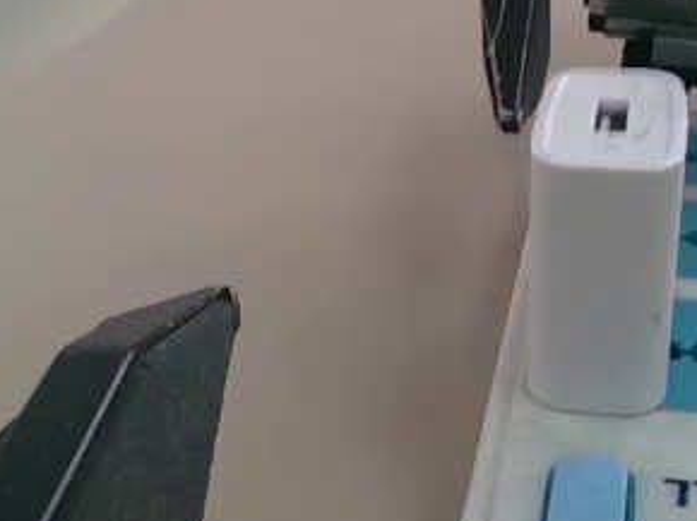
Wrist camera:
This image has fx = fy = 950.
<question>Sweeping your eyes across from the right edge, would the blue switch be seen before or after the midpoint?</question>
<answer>before</answer>
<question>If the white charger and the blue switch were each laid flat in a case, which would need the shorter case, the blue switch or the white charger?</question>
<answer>the blue switch</answer>
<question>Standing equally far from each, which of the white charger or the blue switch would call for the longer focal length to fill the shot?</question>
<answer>the blue switch</answer>
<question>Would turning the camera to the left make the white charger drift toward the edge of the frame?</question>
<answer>yes</answer>
